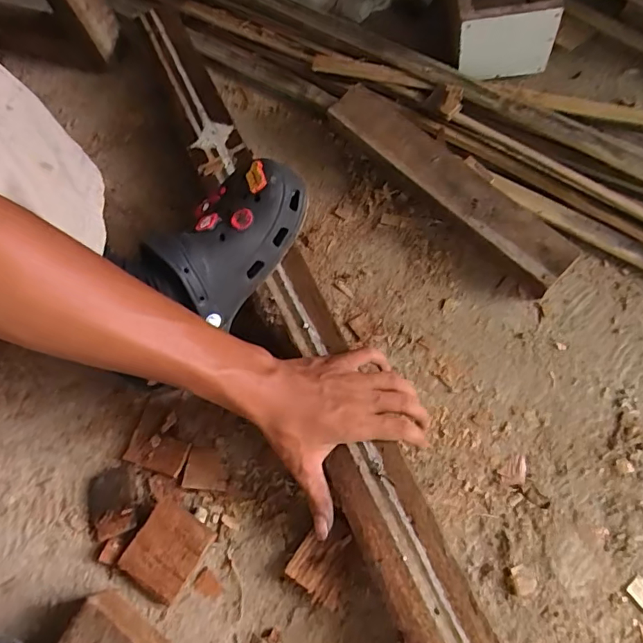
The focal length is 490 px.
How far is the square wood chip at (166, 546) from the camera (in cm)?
42.5
